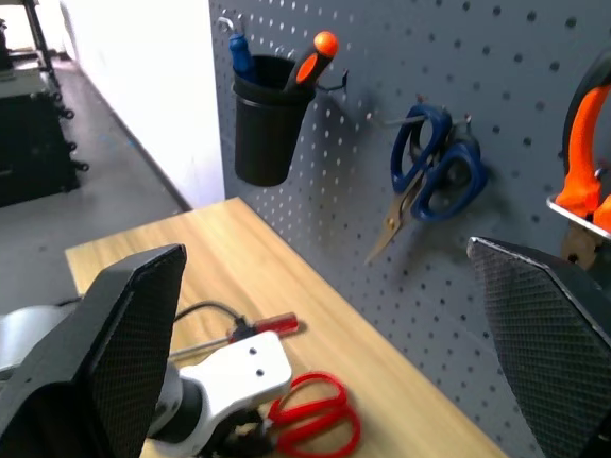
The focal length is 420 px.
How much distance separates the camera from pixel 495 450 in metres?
0.387

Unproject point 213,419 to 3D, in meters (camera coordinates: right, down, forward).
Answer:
(-0.066, 0.136, 0.296)

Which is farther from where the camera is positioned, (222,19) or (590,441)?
(222,19)

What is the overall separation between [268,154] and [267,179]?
39 mm

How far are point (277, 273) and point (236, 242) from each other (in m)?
0.095

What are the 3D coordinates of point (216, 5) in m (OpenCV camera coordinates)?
(-0.130, -0.326, 0.603)

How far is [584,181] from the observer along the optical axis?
0.230 meters

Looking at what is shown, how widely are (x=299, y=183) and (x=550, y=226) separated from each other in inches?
13.05

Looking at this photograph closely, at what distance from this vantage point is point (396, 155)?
1.110 ft

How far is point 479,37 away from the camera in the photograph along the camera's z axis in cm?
29.0

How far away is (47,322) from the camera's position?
0.811 feet

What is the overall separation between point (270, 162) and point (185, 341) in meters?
0.227

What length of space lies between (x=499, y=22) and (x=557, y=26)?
0.121ft

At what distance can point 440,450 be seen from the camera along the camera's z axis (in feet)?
1.257

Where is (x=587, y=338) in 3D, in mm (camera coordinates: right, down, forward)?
(44, 17, 66)

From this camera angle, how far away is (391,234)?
0.385 metres

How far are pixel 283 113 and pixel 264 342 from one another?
0.676ft

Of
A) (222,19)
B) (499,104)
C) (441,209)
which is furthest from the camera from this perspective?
(222,19)

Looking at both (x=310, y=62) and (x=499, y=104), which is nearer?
(x=499, y=104)

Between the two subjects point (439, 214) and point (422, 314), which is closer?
point (439, 214)

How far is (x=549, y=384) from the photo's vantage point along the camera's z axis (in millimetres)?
75

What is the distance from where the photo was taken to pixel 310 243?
0.596 metres

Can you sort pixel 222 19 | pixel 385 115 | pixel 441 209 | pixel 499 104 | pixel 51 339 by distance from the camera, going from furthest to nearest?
pixel 222 19 > pixel 385 115 > pixel 441 209 > pixel 499 104 > pixel 51 339
